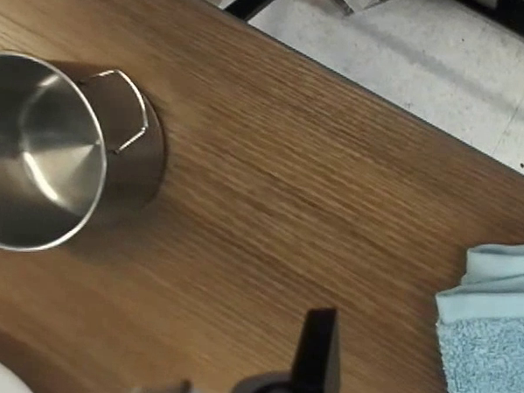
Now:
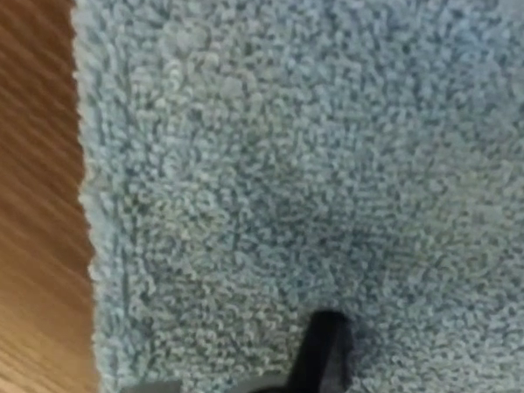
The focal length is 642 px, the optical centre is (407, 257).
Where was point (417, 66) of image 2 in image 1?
out of view
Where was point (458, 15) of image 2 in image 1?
out of view
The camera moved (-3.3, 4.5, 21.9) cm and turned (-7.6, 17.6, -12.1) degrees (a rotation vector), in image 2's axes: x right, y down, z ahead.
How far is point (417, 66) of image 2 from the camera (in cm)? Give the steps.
Same point in image 1: out of view, so can't triangulate
Depth by eye ≈ 13.9 cm
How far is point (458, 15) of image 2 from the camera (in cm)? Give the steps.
Same point in image 1: out of view, so can't triangulate
Depth by eye ≈ 13.6 cm
